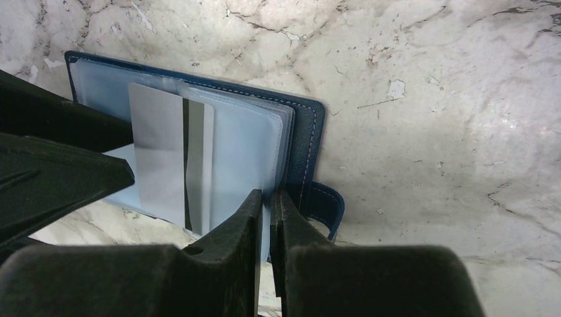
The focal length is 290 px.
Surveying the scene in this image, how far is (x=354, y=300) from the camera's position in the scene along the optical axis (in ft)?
0.10

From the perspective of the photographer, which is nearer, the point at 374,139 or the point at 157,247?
the point at 157,247

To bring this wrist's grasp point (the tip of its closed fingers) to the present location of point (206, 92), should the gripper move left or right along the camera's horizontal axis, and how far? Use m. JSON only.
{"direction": "left", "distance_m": 0.030}

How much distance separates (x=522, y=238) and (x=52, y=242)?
0.38 meters

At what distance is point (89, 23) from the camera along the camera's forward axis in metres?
0.16

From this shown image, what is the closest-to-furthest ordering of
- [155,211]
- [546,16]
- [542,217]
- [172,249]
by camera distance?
[172,249] → [546,16] → [542,217] → [155,211]

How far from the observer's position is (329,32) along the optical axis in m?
0.12

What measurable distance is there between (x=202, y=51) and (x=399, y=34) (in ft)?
0.30

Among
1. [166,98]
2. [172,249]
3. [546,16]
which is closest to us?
[172,249]

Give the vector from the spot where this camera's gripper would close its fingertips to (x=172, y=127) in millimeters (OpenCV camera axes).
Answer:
(-52, -36, 3)

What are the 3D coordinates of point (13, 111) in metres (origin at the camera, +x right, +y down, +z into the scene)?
(-0.135, -0.024, 0.142)

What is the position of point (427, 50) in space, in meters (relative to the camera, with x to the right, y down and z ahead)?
(0.054, -0.041, 0.107)

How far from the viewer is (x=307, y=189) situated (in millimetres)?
147

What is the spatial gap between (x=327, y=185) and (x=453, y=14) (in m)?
0.09

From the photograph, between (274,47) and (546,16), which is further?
(274,47)

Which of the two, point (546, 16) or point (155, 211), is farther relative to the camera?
point (155, 211)

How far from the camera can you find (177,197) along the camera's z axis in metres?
0.17

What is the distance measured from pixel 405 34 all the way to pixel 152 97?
124mm

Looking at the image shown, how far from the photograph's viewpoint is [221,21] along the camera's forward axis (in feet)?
0.43

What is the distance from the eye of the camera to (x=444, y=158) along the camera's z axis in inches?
4.69

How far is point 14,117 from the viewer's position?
0.469ft

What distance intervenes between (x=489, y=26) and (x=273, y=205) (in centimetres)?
10.6

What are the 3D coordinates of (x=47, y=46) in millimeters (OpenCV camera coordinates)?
(-149, -72, 179)

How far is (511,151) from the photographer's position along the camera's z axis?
0.358ft

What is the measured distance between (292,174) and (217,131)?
1.70 inches

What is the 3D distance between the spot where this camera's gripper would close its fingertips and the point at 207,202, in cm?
3.9

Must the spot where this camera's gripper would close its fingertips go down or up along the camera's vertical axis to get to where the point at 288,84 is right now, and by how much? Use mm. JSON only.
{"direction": "up", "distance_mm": 53}
